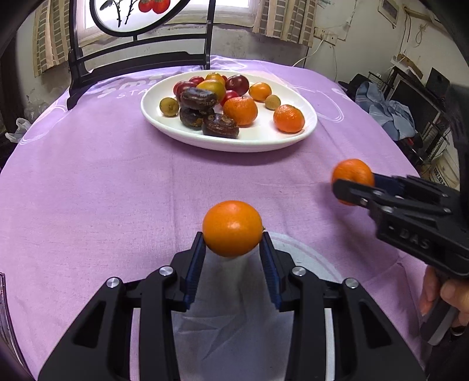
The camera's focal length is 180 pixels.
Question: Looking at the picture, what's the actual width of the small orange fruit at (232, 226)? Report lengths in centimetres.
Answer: 3.7 cm

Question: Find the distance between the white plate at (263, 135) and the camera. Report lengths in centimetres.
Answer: 21.7 cm

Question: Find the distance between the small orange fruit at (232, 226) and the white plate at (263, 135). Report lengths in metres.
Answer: 0.153 m

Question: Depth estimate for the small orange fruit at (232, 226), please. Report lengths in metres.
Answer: 0.101 m

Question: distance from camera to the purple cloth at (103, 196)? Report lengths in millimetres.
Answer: 146 mm

